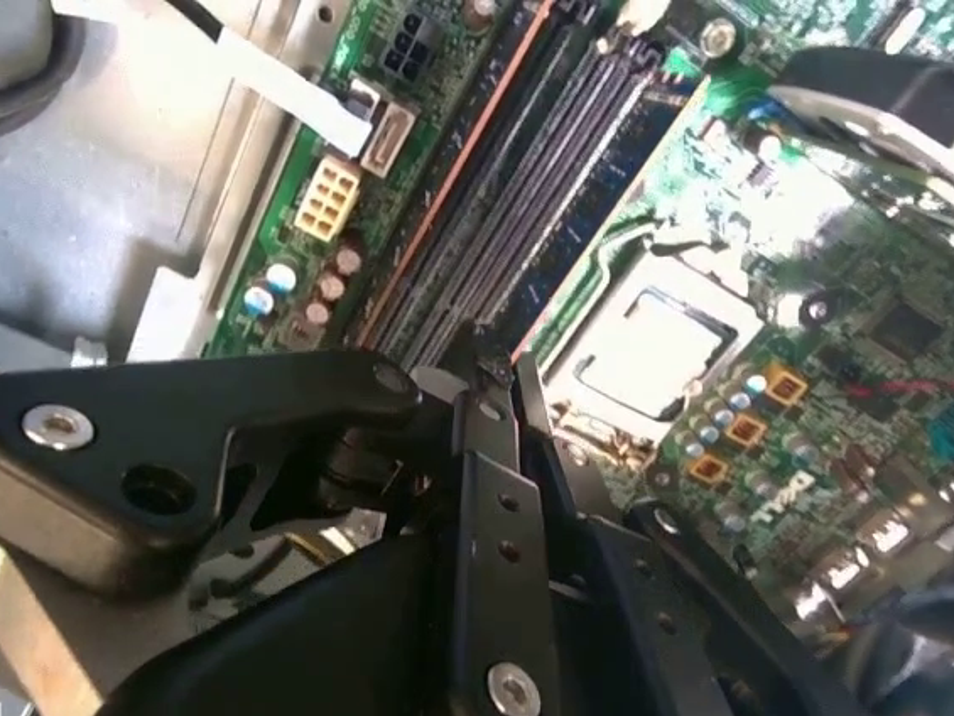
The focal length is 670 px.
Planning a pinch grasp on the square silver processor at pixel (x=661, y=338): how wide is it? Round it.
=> Around 2 in.
